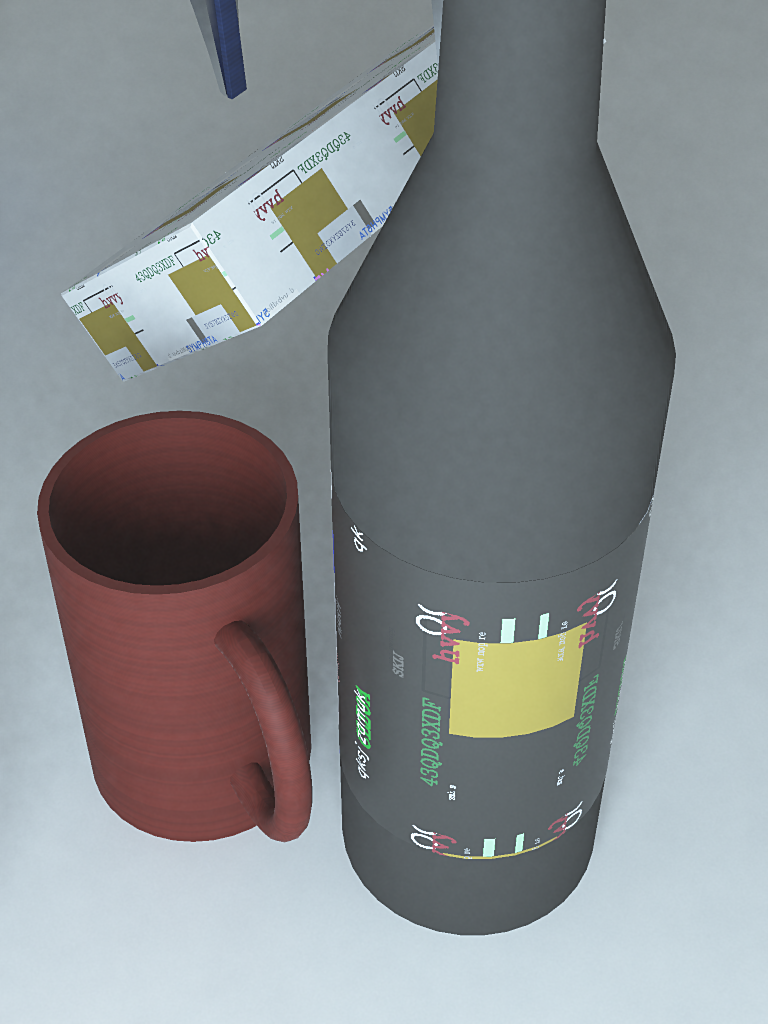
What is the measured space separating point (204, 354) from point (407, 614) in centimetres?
29.4

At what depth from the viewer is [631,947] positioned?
0.453 m

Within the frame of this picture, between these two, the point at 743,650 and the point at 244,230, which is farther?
the point at 743,650

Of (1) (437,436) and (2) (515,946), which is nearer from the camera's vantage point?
(1) (437,436)

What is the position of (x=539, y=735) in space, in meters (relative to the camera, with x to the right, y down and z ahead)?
(0.038, 0.055, 0.392)

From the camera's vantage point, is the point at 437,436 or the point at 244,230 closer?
the point at 437,436

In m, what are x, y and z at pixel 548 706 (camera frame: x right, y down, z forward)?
(0.040, 0.047, 0.385)

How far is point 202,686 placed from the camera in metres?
0.427

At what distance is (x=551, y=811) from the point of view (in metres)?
0.420

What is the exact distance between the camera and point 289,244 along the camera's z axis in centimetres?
48.0

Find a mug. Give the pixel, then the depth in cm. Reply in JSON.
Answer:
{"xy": [189, 636], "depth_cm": 41.1}

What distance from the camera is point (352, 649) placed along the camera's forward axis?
39.6 centimetres

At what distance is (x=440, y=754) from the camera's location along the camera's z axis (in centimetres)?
39.7

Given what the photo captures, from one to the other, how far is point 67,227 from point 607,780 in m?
0.356

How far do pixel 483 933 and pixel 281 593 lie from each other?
0.384 ft

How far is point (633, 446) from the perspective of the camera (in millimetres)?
335

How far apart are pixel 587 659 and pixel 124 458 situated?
14.9 cm

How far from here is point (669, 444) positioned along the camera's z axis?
60.0cm
